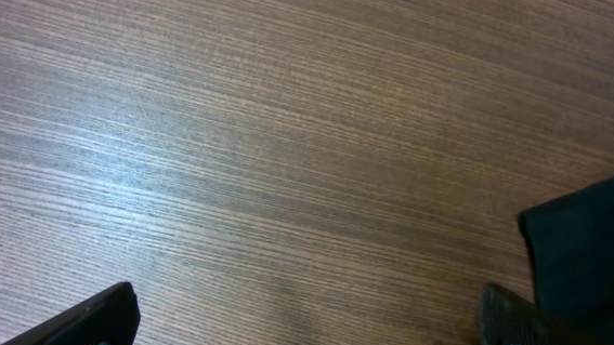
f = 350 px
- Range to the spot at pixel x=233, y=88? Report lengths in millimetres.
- It's roughly 220 millimetres from the lens.
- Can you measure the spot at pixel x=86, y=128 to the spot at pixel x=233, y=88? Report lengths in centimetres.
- They're about 9 centimetres apart.
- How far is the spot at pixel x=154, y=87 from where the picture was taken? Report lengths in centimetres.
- Estimated at 22 centimetres.
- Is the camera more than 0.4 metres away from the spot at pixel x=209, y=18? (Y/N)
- N
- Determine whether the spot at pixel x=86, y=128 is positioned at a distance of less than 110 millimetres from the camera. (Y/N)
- N
